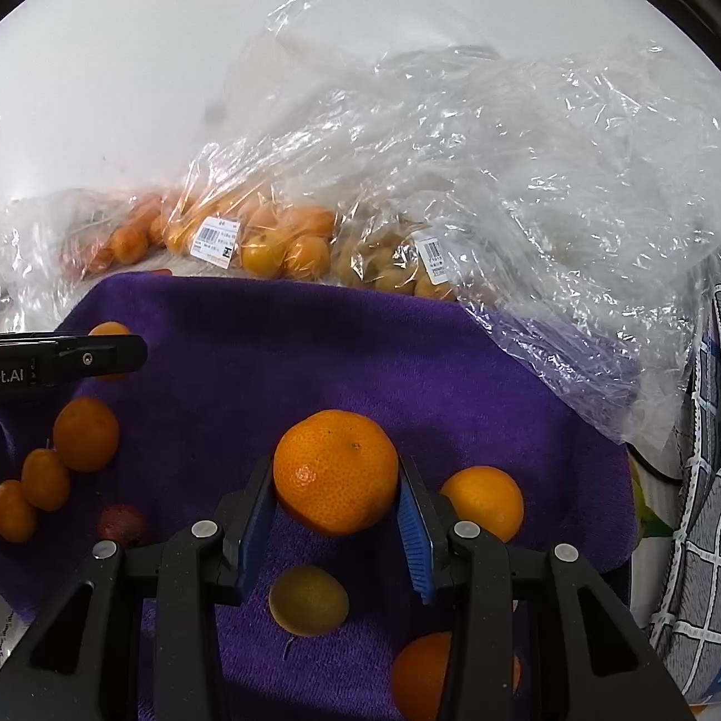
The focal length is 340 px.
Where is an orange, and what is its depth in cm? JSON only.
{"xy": [336, 459], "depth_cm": 9.9}
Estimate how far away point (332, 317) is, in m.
0.177
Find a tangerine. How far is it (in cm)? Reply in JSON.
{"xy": [86, 429], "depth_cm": 13.4}
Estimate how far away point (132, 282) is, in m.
0.202
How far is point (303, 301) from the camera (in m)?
0.178
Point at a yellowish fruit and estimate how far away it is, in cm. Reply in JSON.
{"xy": [308, 602], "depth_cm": 9.3}
